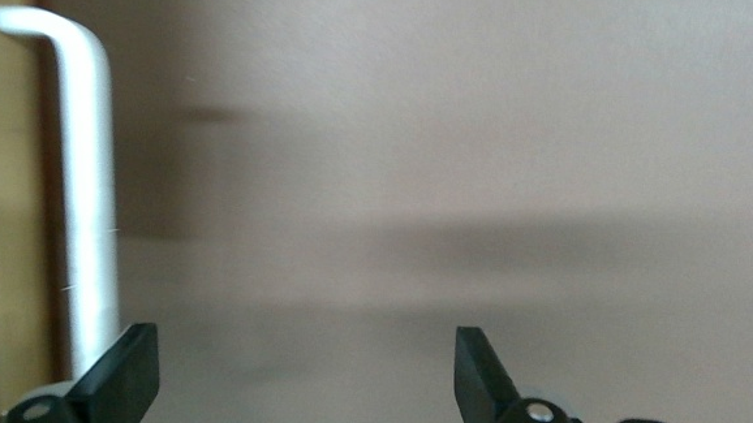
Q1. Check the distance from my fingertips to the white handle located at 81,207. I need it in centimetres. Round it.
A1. roughly 9 cm

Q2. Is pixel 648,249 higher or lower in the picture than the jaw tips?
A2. higher

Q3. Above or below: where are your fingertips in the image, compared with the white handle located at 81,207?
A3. below

